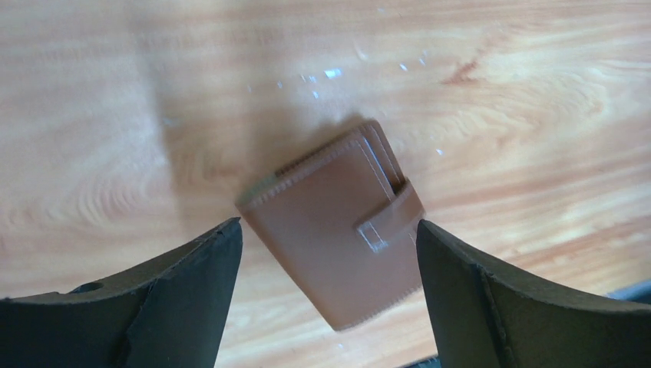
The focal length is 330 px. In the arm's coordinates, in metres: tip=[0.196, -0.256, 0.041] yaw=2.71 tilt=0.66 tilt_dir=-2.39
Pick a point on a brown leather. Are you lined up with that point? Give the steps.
Brown leather: at (331, 218)
Spot straight below the gripper: (320, 215)
Error right in the image ≈ 0.005 m
Error up in the image ≈ -0.002 m
Image right, in the arm's axes = (cos(yaw), sin(yaw)) = (cos(2.71), sin(2.71)) = (-0.908, 0.418)
Image up, in the arm's axes = (-sin(yaw), cos(yaw)) = (-0.418, -0.908)
Move = error right * image right + error up * image up = 0.005 * (-0.908, 0.418) + (-0.002) * (-0.418, -0.908) = (-0.004, 0.004) m
Target = tip + move = (0.196, -0.256) + (-0.004, 0.004) = (0.192, -0.252) m
Length of the move = sqrt((-0.004)^2 + 0.004^2) = 0.006 m
Lined up (within 0.02 m)? 0.006 < 0.02, so yes
